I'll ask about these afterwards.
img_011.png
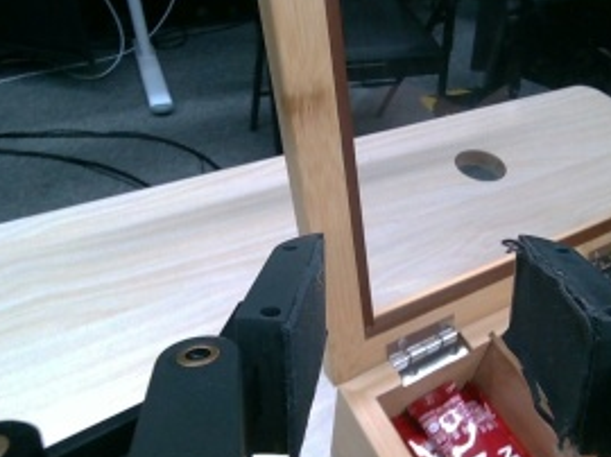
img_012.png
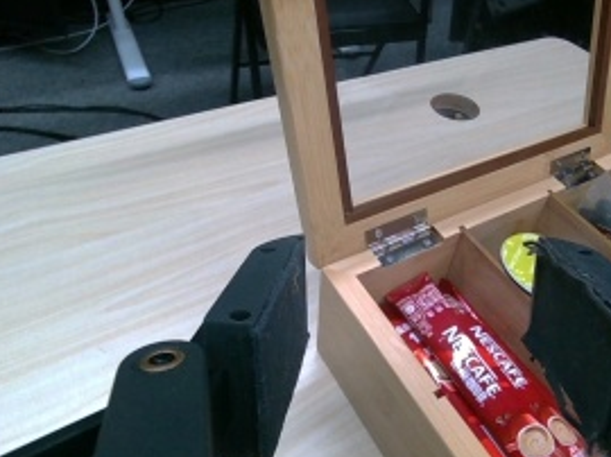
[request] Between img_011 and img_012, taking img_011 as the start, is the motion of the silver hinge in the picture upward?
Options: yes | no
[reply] yes
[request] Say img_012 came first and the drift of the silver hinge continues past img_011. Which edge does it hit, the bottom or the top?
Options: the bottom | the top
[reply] the bottom
